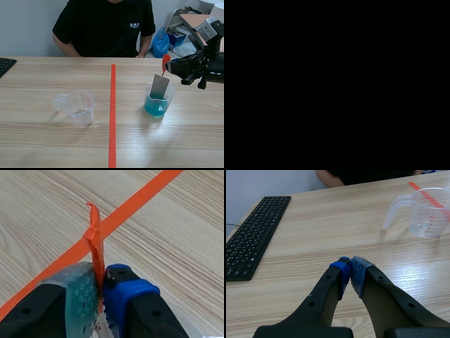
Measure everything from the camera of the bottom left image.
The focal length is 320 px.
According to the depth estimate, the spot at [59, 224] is 378 millimetres from the camera.
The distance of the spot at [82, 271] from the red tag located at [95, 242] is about 12 millimetres.
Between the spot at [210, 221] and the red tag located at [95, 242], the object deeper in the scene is the spot at [210, 221].
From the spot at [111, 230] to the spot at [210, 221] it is 111 millimetres.
